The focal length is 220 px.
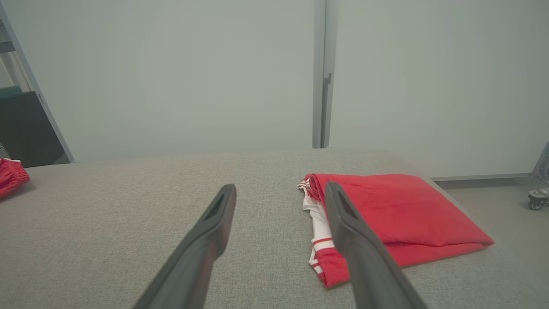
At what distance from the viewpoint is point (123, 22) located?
0.693 metres

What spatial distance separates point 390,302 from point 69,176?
61.5 cm

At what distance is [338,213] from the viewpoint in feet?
0.277

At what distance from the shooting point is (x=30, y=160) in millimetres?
1386

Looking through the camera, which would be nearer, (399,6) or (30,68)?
(399,6)

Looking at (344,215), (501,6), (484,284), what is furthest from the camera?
(501,6)

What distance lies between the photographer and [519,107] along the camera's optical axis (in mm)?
792

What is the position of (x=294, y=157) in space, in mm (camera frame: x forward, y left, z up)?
(485, -44, -7)

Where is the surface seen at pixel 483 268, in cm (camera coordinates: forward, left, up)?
(22.8, -23.5, -12.8)

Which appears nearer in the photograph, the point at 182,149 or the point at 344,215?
the point at 344,215

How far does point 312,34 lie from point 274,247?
2.195 ft

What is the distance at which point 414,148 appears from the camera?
86.9cm

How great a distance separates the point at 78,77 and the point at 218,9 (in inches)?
21.09

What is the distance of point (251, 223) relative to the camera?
0.293m

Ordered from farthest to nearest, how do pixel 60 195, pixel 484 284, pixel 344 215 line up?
pixel 60 195 > pixel 484 284 > pixel 344 215

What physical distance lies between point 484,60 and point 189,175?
987mm

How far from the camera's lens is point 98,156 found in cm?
88.6

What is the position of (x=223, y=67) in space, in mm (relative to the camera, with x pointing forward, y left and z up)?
(748, 168, 284)

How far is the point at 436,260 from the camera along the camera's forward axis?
238mm

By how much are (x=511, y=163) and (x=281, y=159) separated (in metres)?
1.084

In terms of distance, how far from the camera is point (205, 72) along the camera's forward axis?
2.475ft

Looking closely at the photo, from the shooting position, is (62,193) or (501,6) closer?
(62,193)

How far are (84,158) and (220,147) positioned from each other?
0.562 m
